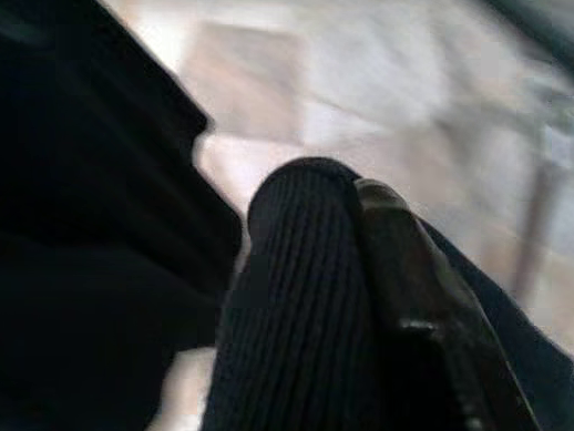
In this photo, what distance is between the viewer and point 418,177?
2.673 ft

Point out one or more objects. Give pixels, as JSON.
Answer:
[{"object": "black garment", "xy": [291, 309]}]

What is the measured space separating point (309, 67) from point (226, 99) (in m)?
0.18

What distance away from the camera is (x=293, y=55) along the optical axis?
0.93 metres

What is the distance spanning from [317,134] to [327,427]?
31.89 inches

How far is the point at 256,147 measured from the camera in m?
0.85

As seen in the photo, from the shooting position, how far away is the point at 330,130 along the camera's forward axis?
859 mm

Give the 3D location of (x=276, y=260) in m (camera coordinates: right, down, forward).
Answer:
(-0.002, 0.007, 0.066)

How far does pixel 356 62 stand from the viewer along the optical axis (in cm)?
91.1

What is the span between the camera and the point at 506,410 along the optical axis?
7.5 centimetres

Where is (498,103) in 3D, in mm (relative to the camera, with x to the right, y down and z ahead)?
(401, -213, 858)

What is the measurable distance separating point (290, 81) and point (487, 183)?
0.42 m

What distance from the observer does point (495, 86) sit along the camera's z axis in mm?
871

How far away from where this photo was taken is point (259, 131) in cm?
86.4

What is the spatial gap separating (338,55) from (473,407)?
36.40 inches
